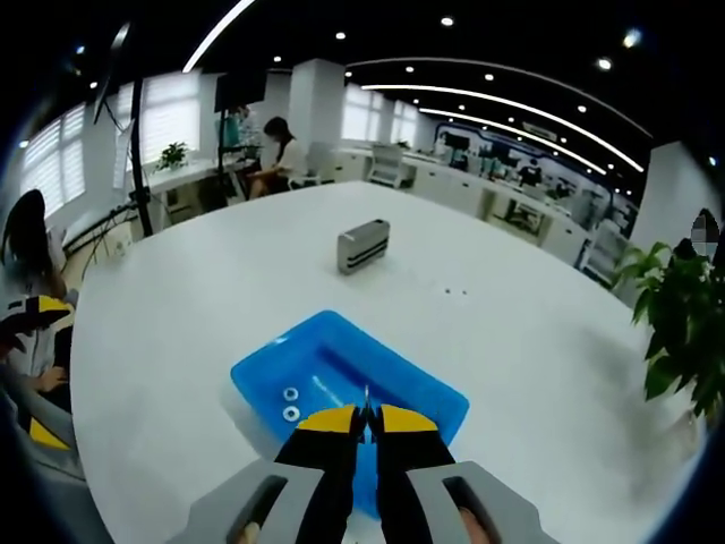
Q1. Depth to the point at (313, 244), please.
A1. Estimated at 47.4 centimetres.

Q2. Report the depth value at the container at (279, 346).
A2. Maybe 20.5 centimetres.

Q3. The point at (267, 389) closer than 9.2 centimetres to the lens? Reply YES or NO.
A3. NO.

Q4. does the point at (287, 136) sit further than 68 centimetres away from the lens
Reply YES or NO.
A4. YES.

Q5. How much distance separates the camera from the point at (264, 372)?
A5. Depth: 20.0 centimetres.

